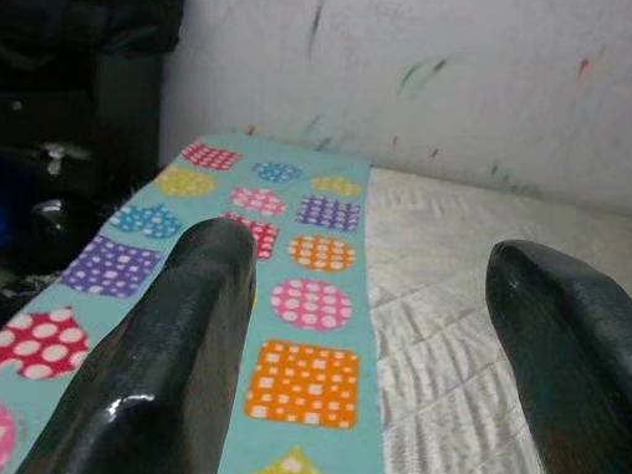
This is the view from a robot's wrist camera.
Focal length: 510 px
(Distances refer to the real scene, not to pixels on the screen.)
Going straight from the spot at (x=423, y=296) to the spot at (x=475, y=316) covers 9.2 centimeters.
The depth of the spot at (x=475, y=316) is 83.4 centimeters.
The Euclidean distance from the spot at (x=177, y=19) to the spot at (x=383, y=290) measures 75.4 centimeters.
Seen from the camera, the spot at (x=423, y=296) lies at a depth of 86.5 centimeters.
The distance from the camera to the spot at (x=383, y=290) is 86.1 centimeters.
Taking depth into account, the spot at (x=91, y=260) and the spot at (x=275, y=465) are 44.6 centimeters apart.
